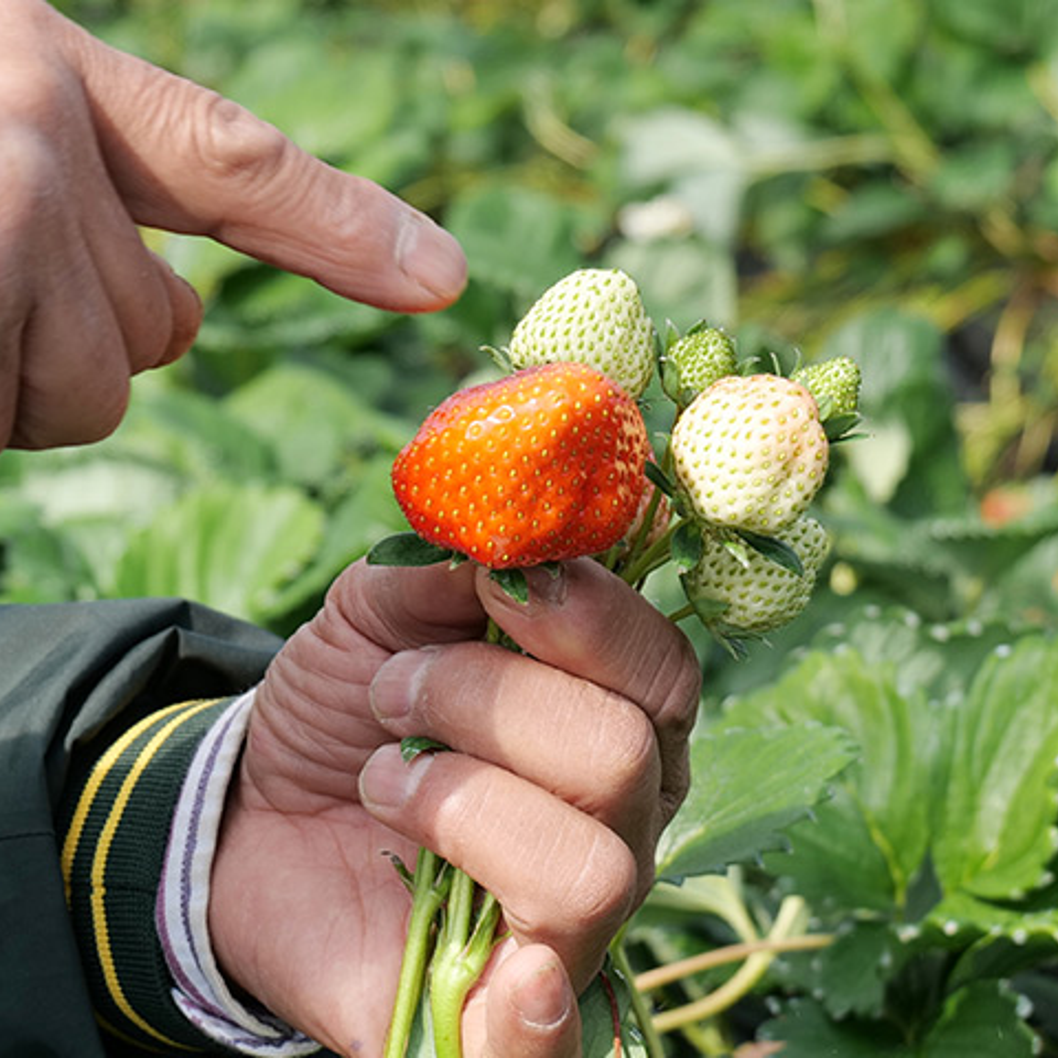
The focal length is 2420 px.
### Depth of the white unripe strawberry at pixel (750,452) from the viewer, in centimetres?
43.0 centimetres

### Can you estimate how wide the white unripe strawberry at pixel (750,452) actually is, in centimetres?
2.8 centimetres

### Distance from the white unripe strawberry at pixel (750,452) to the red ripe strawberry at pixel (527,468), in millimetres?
40 millimetres

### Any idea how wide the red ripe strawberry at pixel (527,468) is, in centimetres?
3.4 centimetres

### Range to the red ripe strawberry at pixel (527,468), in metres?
0.438 metres

